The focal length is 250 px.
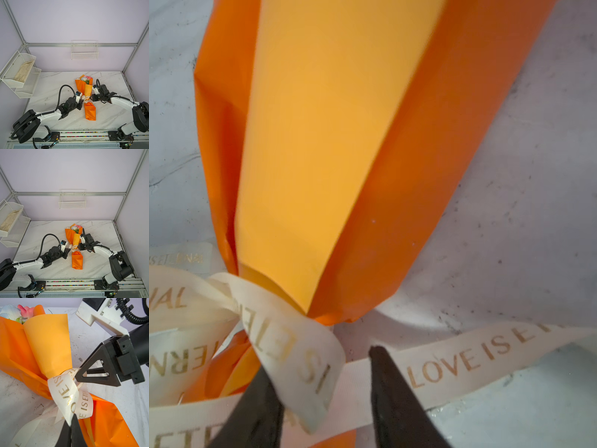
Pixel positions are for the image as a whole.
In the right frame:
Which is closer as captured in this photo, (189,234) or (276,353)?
(276,353)

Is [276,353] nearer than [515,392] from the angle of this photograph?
Yes

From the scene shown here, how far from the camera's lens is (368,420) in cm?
12.5

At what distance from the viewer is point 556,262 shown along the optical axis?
146 millimetres

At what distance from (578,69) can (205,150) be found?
193 millimetres

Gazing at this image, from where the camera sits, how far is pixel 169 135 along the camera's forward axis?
220mm

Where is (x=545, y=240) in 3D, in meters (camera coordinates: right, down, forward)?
(0.084, 0.008, 0.147)

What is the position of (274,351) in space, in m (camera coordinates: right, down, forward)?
(-0.031, 0.037, 0.074)

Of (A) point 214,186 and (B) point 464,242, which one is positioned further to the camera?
(B) point 464,242

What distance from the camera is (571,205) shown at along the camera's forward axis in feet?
0.479

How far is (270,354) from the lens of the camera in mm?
73

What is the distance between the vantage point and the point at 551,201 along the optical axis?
0.148 metres

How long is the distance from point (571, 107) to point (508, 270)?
8.3 cm

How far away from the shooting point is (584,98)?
14.8 centimetres

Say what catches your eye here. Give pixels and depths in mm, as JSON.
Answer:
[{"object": "cream ribbon", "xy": [288, 333], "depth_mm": 78}]

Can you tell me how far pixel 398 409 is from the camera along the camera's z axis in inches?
2.67

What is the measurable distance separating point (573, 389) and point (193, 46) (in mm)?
372

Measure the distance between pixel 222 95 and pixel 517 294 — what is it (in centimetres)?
17.9
